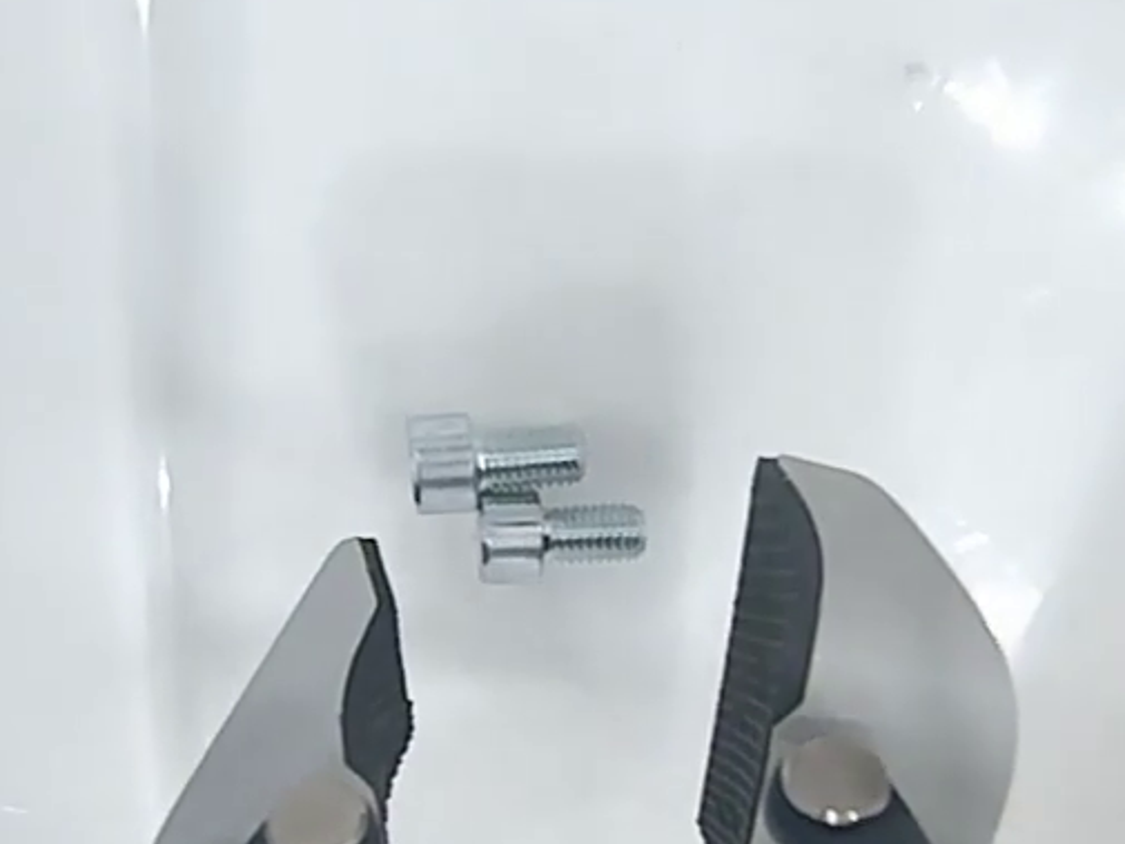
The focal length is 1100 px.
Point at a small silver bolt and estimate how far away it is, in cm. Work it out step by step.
Location: (460, 464)
Opposite edges: (411, 464), (584, 464)
Span in pixels = 584 - 411 = 173 px
Real span: about 2.4 cm
Depth = focal length * real span / span in pixels = 1100 * 2.4 / 173 = 15.3 cm
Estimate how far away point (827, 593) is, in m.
0.100
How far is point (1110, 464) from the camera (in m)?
0.155
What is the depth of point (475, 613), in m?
0.167
